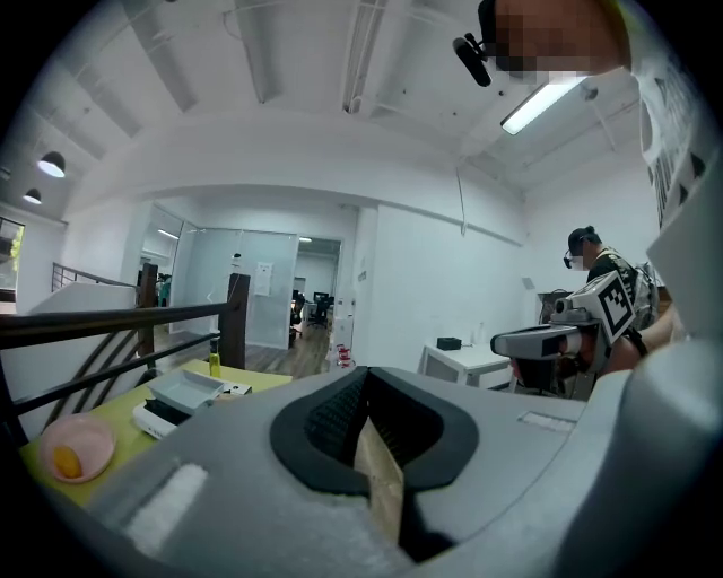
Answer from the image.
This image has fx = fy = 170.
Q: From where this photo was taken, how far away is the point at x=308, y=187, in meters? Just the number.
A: 1.48
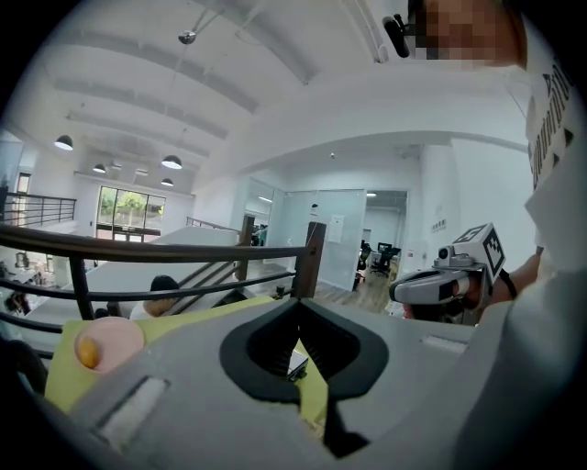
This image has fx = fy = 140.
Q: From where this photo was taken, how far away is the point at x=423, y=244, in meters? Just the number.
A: 1.55
